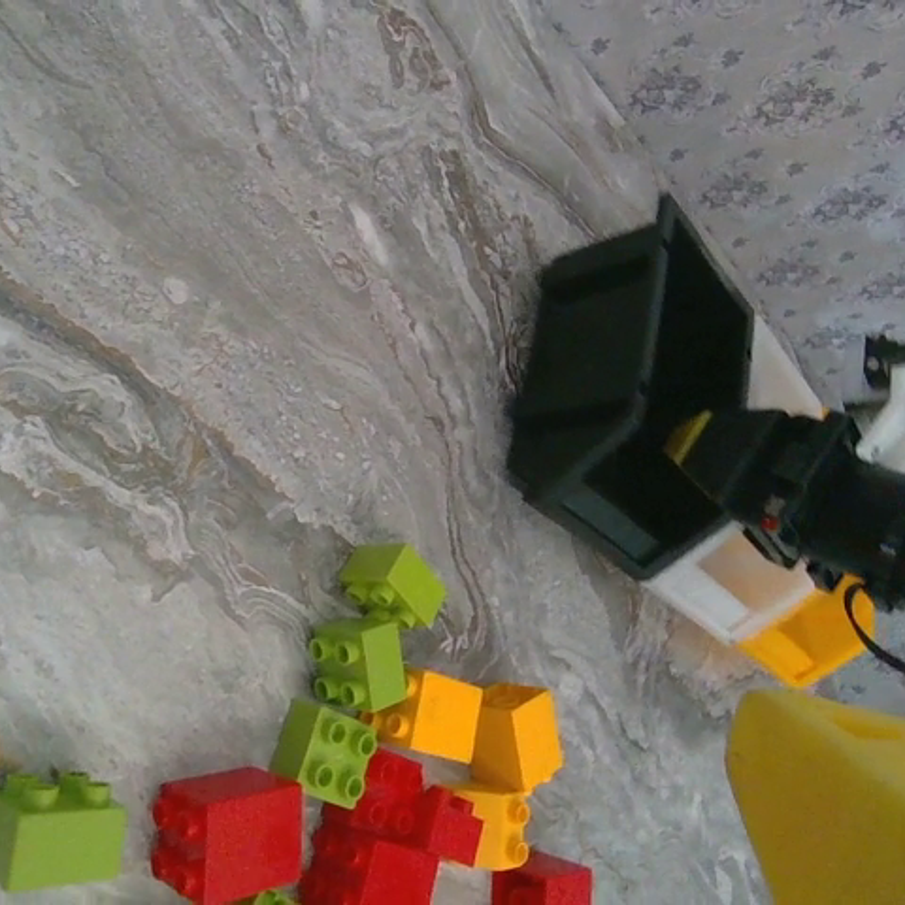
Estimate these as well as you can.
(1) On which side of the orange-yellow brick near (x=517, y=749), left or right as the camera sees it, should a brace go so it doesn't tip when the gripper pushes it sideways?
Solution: right
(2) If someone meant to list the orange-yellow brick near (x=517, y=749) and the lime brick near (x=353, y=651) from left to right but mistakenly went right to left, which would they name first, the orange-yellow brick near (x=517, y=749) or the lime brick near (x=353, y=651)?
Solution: the orange-yellow brick
